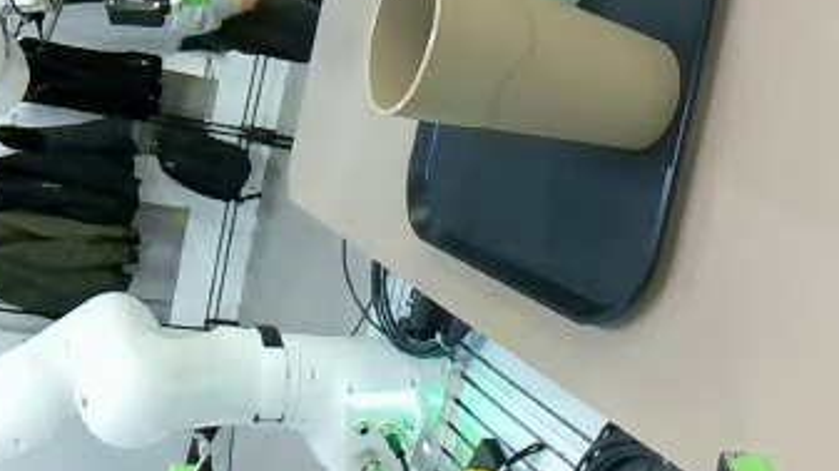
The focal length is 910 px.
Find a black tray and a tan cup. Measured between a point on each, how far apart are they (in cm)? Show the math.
Black tray: pixel (558, 218), depth ≈ 58.5 cm
Tan cup: pixel (476, 51), depth ≈ 42.3 cm
Gap across the image ≈ 9.7 cm
Depth gap = 58.5 − 42.3 = 16.2 cm
Distance = √(gap across the image² + depth gap²) = √(9.7² + 16.2²) = 18.9 cm
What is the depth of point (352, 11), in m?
1.02
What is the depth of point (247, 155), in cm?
419.9
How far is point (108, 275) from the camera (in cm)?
404.0
